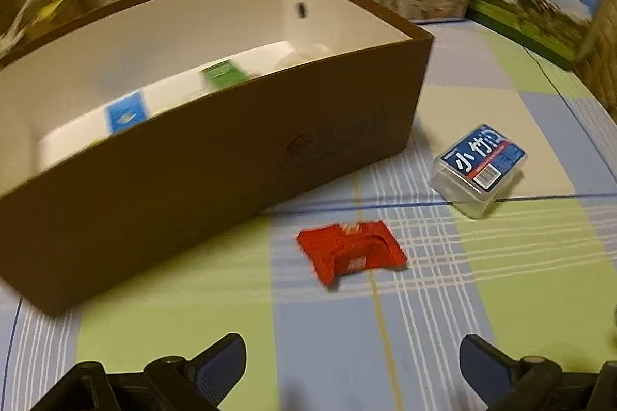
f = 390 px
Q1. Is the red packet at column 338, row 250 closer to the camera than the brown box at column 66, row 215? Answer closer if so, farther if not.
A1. Farther

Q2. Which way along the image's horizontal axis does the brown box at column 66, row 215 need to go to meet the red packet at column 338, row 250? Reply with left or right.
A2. Right

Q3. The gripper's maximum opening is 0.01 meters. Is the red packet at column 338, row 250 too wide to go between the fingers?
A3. Yes

